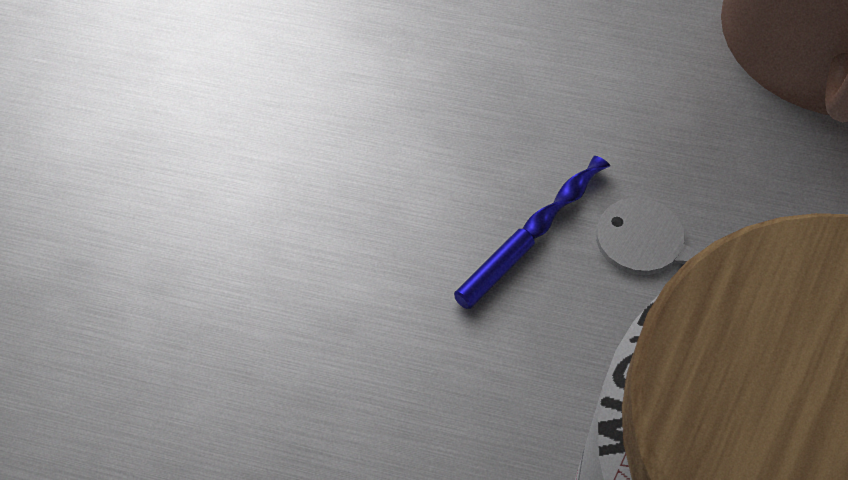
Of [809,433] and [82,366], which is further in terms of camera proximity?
[82,366]

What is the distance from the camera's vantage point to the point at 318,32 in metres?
0.399

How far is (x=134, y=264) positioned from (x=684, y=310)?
209 millimetres

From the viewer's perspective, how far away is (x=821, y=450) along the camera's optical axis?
177 millimetres

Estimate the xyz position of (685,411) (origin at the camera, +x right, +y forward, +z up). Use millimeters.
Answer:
(44, 181, -29)

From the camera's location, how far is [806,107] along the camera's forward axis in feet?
1.233

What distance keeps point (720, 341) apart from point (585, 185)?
0.565ft

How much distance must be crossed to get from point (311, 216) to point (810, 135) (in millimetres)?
173

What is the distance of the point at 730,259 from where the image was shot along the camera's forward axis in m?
0.197

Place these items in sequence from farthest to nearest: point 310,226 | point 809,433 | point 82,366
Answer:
point 310,226
point 82,366
point 809,433

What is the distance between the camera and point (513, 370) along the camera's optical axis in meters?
0.325

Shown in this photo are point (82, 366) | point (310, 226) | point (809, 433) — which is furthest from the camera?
point (310, 226)

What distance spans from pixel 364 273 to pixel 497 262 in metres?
0.043

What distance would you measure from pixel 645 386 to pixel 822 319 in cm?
3.5

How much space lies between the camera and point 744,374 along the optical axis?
7.26 inches

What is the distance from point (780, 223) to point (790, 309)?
0.060 feet

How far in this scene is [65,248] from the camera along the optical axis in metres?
0.351

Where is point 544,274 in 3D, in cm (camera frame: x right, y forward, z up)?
(3.8, 34.3, -1.1)

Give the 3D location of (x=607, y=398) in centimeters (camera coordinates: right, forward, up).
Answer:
(3.5, 20.3, -3.0)

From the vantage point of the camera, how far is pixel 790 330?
7.43 inches

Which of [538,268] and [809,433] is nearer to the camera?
[809,433]

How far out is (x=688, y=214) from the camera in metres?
0.354
